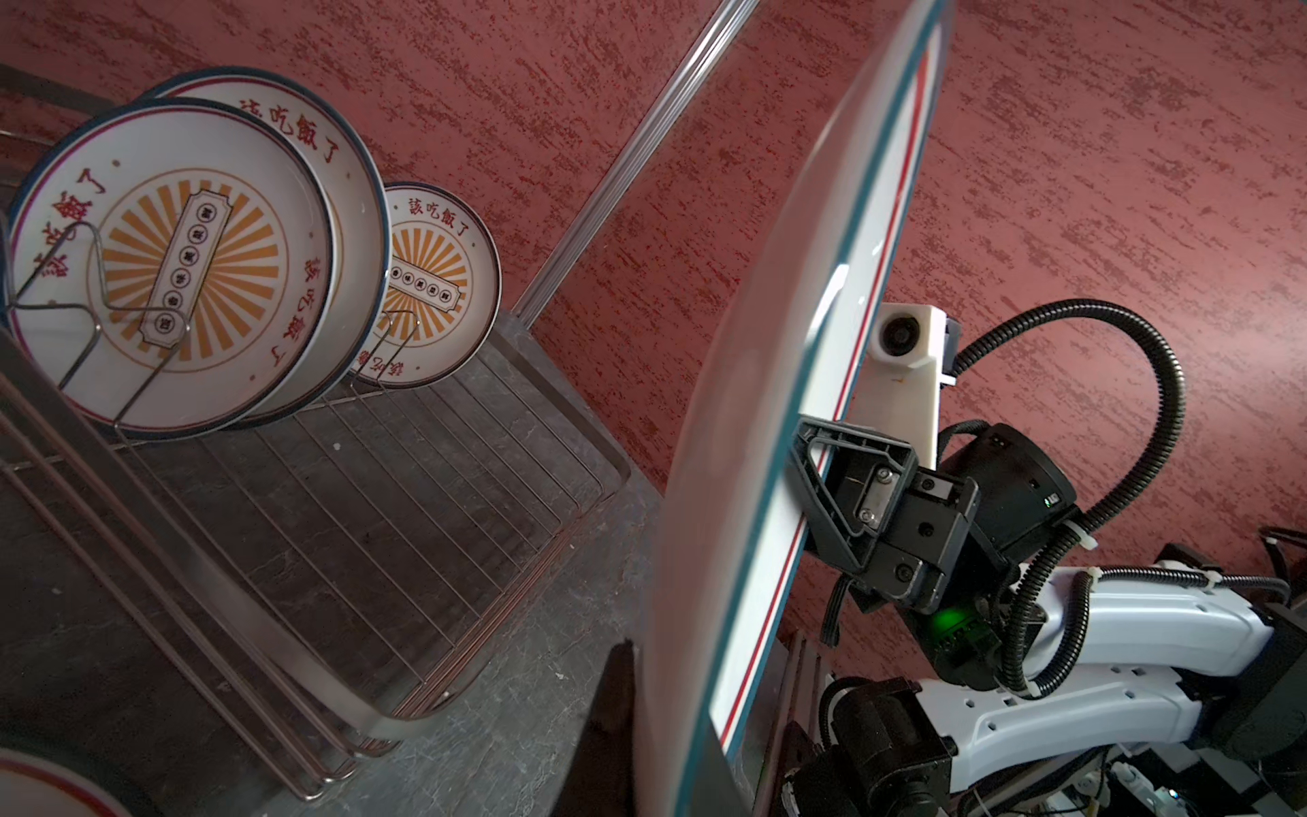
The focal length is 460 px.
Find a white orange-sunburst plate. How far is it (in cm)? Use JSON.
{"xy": [442, 282], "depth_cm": 43.1}
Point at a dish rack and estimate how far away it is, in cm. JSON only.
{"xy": [324, 554], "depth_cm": 30.1}
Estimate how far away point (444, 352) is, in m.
0.42
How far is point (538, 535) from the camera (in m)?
0.47
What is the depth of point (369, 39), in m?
0.46
